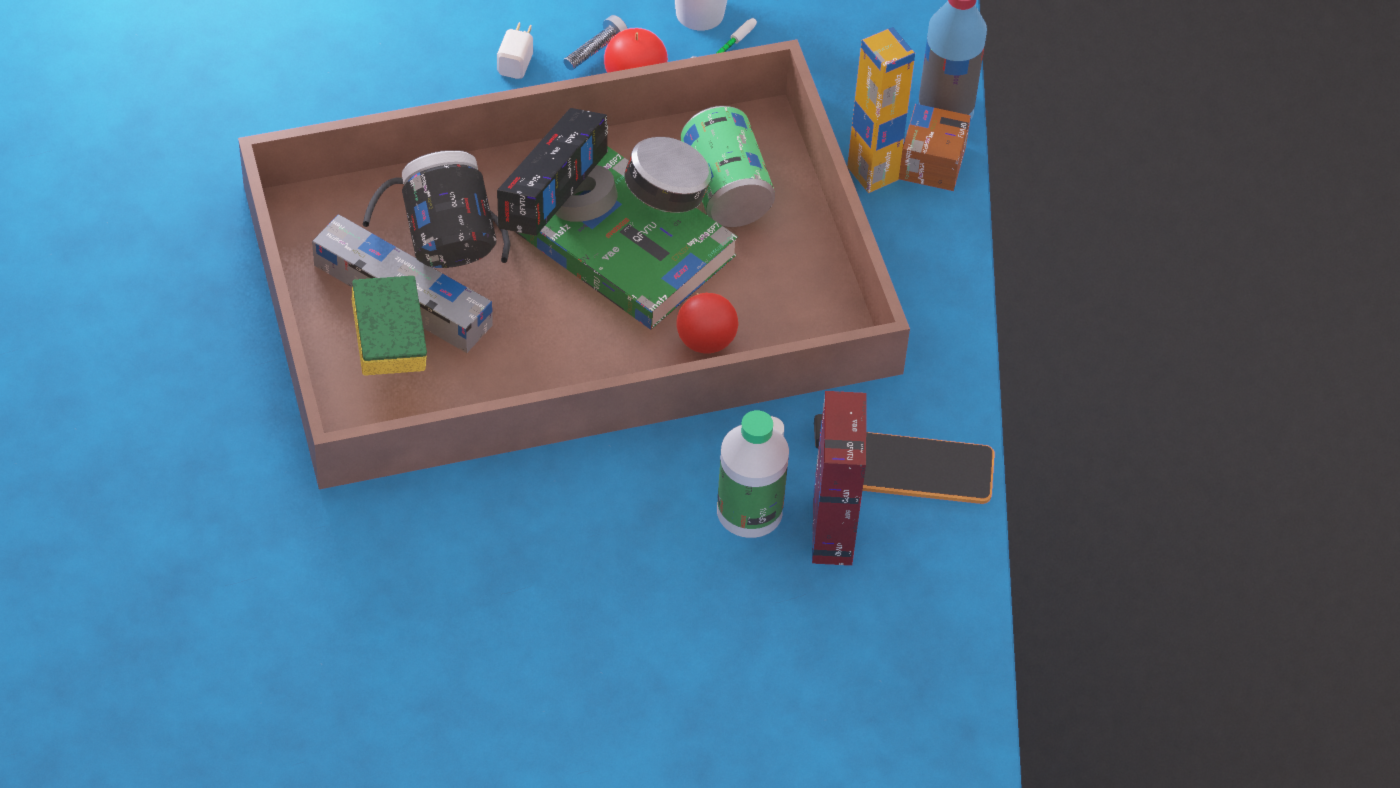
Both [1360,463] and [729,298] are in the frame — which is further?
[1360,463]

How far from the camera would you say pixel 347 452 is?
317.1 centimetres

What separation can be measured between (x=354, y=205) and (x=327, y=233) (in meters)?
0.086

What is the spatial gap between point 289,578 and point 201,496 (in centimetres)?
13.1

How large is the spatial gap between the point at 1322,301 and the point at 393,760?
64.39 inches

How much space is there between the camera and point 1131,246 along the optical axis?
4216 mm

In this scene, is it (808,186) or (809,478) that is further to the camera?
(808,186)

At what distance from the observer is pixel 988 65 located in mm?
4394

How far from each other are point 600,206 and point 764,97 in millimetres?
277

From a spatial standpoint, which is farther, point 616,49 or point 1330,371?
point 1330,371

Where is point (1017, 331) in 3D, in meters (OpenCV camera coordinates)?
(0.399, -0.079, 4.126)

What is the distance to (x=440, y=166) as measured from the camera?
10.800 feet

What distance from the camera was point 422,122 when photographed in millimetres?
3413

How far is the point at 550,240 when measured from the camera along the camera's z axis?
3365 millimetres

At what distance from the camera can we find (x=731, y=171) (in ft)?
11.041

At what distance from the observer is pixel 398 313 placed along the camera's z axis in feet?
10.648

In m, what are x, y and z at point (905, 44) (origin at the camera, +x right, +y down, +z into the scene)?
(0.208, -0.354, 3.319)
